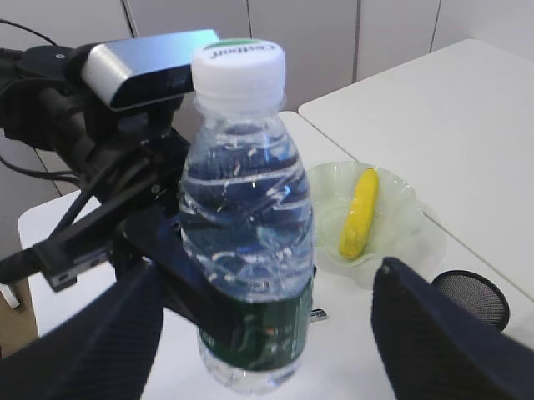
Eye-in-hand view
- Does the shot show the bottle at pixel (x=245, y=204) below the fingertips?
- no
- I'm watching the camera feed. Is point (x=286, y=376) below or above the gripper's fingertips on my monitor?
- below
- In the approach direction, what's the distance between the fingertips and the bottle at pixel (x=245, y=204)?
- 6.8 cm
